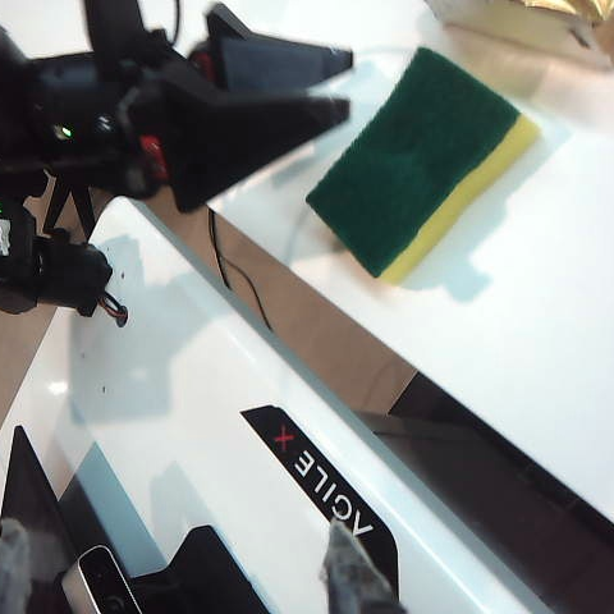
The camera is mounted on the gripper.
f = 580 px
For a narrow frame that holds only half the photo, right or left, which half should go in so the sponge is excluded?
Left
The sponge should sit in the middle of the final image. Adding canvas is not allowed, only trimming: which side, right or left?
Left
